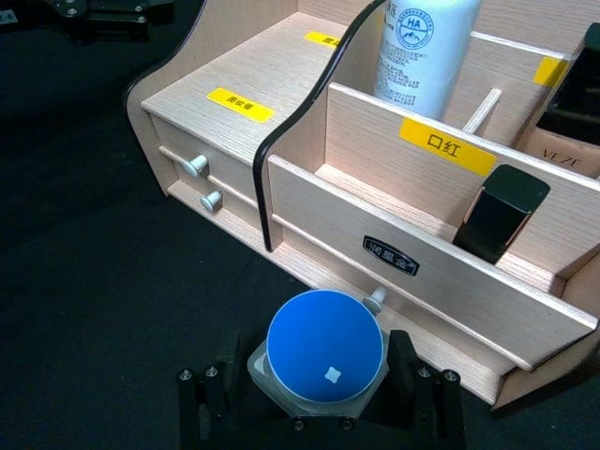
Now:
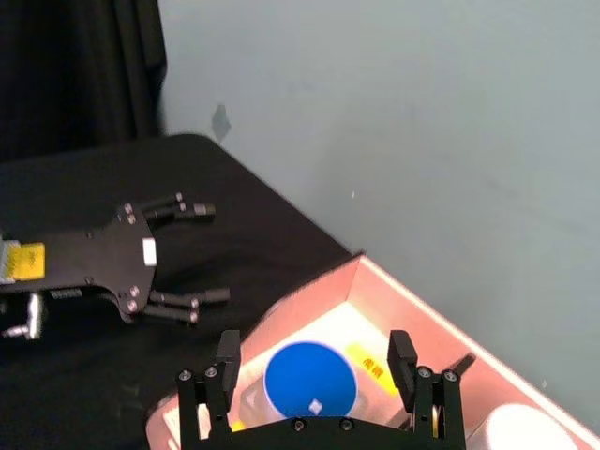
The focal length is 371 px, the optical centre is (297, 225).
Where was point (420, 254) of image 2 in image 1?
out of view
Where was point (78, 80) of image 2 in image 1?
out of view
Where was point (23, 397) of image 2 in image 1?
[19, 179]
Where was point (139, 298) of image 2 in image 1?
[77, 5]
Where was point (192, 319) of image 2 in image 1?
[141, 20]
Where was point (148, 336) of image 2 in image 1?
[120, 118]
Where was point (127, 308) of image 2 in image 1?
[67, 14]
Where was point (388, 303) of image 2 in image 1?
out of view
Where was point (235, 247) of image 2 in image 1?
hidden
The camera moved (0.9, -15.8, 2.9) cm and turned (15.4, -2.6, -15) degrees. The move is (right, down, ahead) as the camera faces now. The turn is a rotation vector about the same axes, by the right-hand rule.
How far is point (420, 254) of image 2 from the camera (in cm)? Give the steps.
Match in image 1: out of view, so can't triangulate
Depth ≈ 44.0 cm
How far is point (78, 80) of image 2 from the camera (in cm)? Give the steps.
Match in image 1: out of view, so can't triangulate
Depth ≈ 76.7 cm
